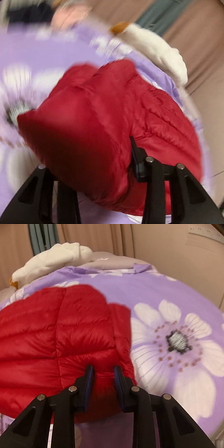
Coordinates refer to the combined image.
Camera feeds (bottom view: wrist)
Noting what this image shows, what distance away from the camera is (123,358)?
0.127 m

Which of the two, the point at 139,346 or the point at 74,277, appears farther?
the point at 74,277

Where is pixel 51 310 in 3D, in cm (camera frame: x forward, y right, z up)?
(13.5, -8.7, 3.8)

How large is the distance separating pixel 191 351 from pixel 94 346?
0.150 meters

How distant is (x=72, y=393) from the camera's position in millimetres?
67

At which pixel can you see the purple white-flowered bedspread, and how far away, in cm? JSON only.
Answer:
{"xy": [164, 293], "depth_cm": 27.9}

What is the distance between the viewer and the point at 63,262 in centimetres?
45.1

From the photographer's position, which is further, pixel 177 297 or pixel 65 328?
pixel 177 297

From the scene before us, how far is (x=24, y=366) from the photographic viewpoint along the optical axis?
0.321 feet

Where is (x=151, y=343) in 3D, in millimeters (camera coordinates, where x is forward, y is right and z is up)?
(157, 61, -11)

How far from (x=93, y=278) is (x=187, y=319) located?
40.0 centimetres

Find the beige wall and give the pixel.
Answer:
(182,255)

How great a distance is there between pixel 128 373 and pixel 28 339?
0.137m

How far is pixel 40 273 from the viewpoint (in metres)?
0.446

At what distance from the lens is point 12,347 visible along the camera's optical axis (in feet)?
0.328

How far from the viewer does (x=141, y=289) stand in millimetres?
299

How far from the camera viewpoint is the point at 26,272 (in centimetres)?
41.7

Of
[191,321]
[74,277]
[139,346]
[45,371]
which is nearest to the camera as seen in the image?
[45,371]

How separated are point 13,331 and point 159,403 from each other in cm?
20.0
